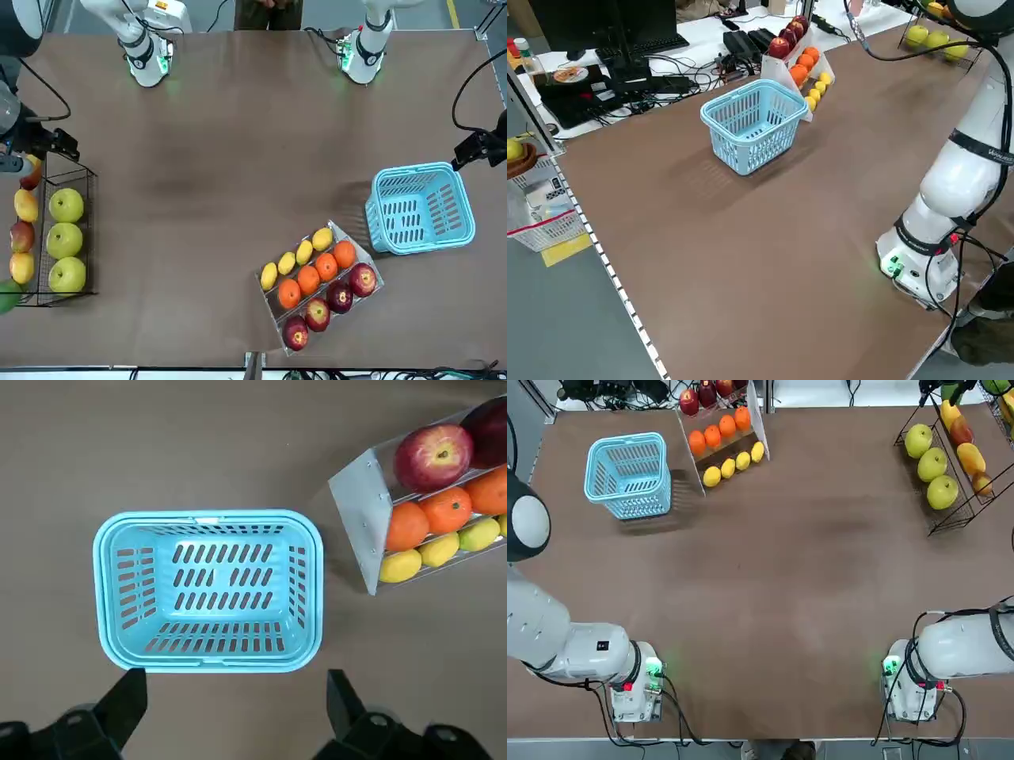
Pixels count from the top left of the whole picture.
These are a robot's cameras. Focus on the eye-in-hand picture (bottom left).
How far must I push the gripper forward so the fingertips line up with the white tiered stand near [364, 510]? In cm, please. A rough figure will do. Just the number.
32
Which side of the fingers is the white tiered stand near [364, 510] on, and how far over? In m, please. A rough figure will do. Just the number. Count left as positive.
-0.17
